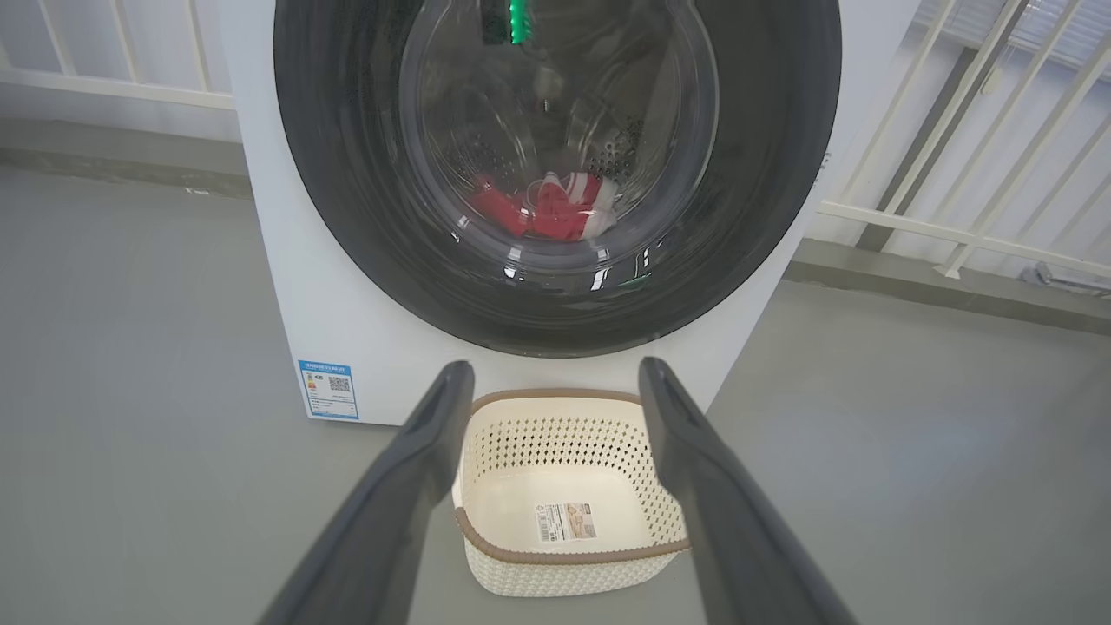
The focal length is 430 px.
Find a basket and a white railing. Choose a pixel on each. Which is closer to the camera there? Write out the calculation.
Basket: pixel (568, 515), depth ~ 57.4 cm
White railing: pixel (974, 237), depth ~ 126.4 cm
Comparison: 57.4 < 126.4
Answer: basket
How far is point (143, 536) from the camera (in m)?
0.472
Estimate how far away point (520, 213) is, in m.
0.521
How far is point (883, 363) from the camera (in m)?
0.988
